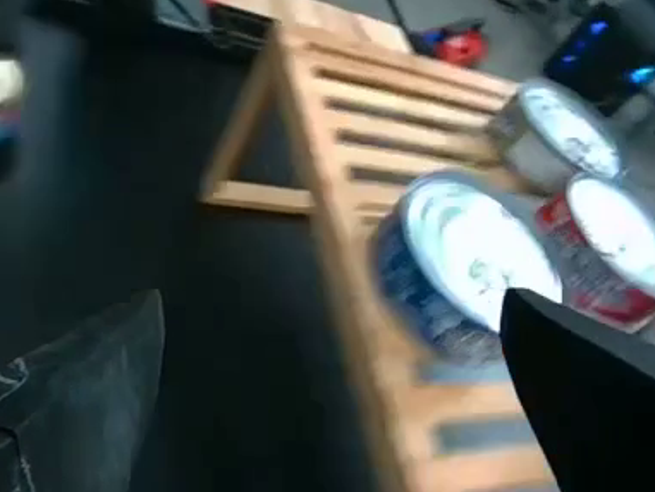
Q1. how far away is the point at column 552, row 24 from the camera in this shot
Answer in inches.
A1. 141.2 inches

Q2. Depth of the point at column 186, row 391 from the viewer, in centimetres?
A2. 35.8 centimetres

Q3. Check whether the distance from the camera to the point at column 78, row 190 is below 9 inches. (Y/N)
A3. N

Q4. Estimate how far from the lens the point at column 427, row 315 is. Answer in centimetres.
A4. 23.1 centimetres

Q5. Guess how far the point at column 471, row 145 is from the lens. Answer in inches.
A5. 14.2 inches

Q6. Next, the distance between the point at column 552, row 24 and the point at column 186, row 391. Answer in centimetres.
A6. 387.3 centimetres

